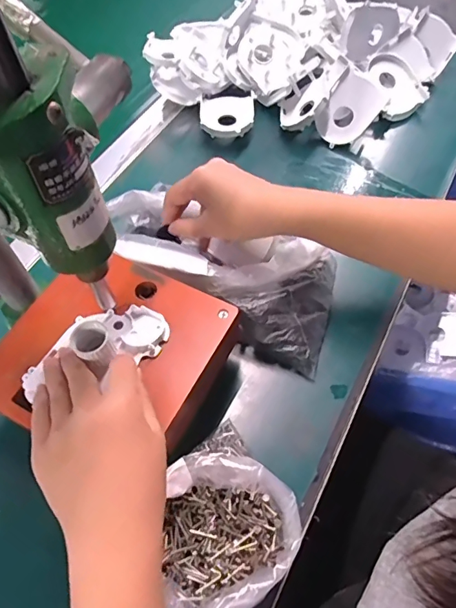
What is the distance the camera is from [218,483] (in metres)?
0.326

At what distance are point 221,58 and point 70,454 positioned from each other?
51.8 cm

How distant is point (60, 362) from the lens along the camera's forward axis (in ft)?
1.056

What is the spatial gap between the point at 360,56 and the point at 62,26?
0.576 m

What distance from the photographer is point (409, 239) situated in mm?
359

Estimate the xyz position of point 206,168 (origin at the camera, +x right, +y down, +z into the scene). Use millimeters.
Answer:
(-18, -111, 372)

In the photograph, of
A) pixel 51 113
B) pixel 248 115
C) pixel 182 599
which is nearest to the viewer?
pixel 51 113

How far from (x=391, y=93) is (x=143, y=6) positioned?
0.534 meters

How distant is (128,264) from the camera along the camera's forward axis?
0.383 m

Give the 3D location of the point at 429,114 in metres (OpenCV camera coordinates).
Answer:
(0.257, -0.243, 0.581)

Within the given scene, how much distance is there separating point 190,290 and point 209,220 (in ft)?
0.201

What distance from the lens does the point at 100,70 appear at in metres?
0.255

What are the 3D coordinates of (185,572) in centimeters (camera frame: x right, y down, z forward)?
(-2.8, 17.8, 30.1)

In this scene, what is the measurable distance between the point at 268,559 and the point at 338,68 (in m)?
0.514

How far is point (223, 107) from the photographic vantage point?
57.0cm

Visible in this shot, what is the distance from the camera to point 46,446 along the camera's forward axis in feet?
0.847

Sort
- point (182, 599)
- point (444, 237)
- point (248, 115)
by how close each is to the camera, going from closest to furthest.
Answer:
point (182, 599)
point (444, 237)
point (248, 115)

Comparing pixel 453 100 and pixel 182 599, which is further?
pixel 453 100

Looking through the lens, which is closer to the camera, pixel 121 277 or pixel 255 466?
pixel 255 466

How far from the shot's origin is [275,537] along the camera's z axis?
1.034 feet

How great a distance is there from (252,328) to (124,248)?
0.442 feet

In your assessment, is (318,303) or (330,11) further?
(330,11)

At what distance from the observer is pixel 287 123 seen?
21.84 inches
